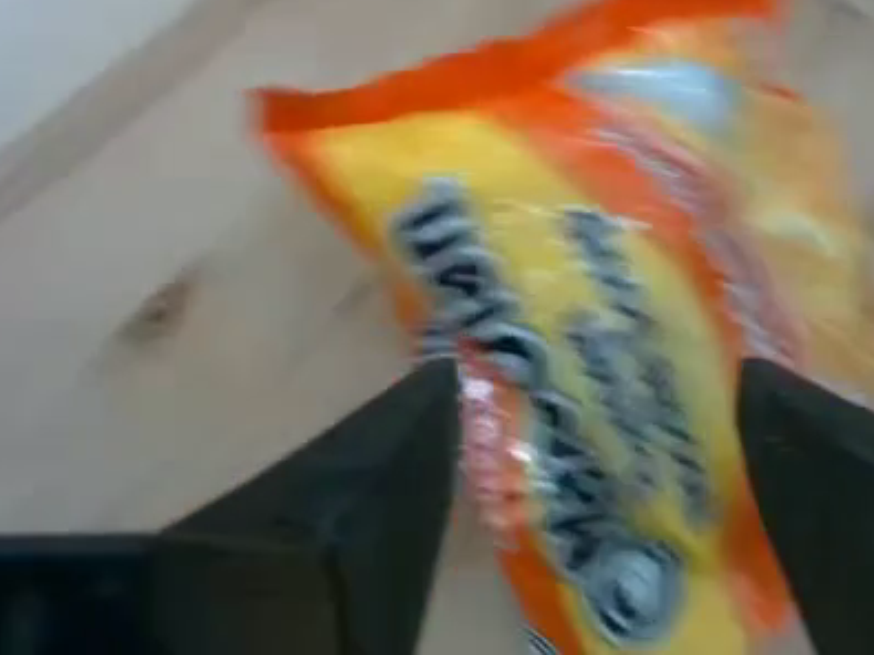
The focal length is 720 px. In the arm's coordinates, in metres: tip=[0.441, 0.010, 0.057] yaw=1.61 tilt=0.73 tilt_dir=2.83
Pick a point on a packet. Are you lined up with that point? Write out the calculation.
Packet: at (594, 346)
Spot straight below the gripper: (589, 393)
Gap right in the image ≈ 0.000 m
Gap up in the image ≈ 0.008 m
Image right, in the arm's axes = (cos(yaw), sin(yaw)) = (cos(1.61), sin(1.61)) = (-0.039, 0.999)
Image up, in the arm's axes = (-sin(yaw), cos(yaw)) = (-0.999, -0.039)
Move = gap right × image right + gap up × image up = 0.000 × (-0.039, 0.999) + 0.008 × (-0.999, -0.039) = (-0.008, 0.000) m
Goal = tip + move = (0.441, 0.010) + (-0.008, 0.000) = (0.433, 0.010) m
Length of the move = √((-0.008)² + 0.000²) = 0.008 m
Lined up (within 0.02 m)? 0.008 < 0.02, so yes
